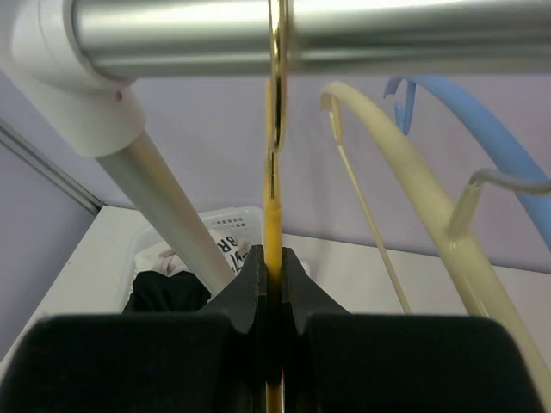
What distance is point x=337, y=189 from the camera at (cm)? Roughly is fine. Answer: 50 cm.
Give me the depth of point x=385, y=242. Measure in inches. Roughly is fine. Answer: 23 in, roughly.
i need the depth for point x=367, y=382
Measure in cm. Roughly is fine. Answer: Roughly 3 cm.
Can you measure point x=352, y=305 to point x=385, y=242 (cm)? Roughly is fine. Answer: It comes to 12 cm.
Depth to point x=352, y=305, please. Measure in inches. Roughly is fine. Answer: It's about 22 in away.
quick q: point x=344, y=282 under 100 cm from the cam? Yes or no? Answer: yes
